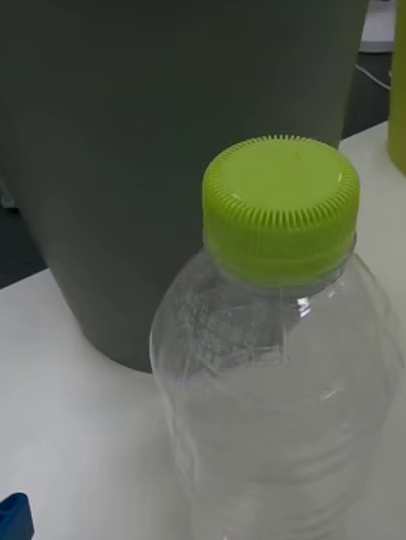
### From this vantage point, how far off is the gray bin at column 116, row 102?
0.203 metres

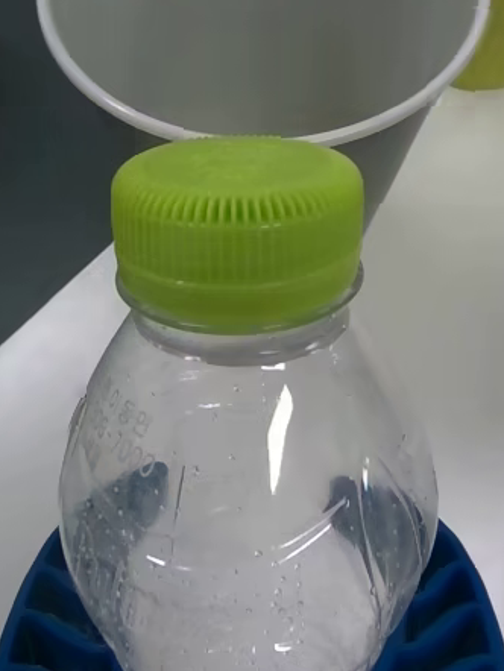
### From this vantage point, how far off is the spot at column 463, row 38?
0.254 metres

